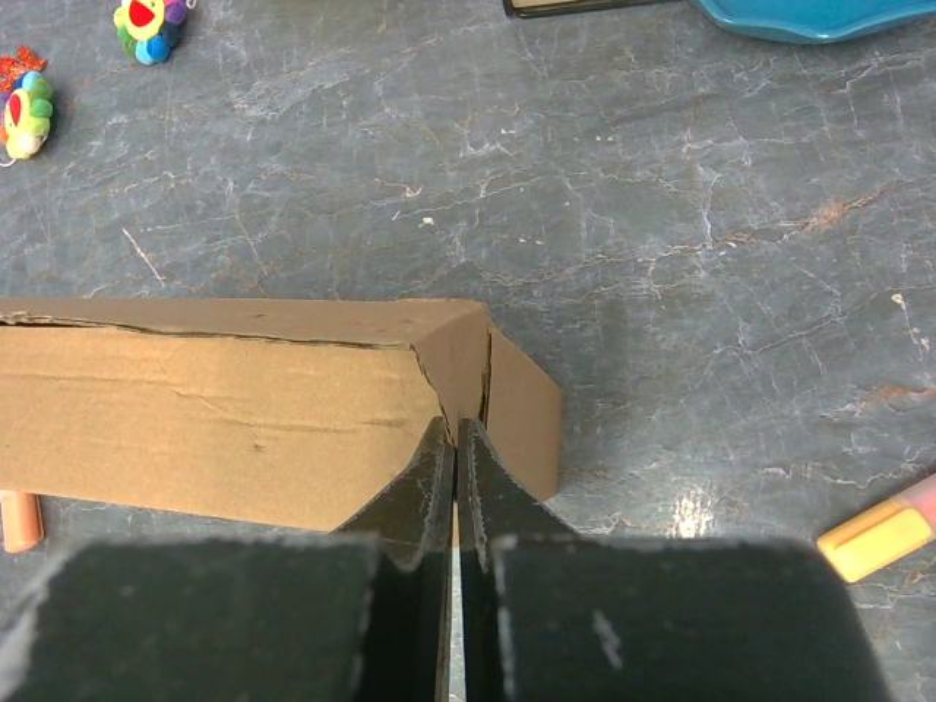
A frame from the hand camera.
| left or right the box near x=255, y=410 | left |
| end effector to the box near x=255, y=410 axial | 1.8 centimeters |
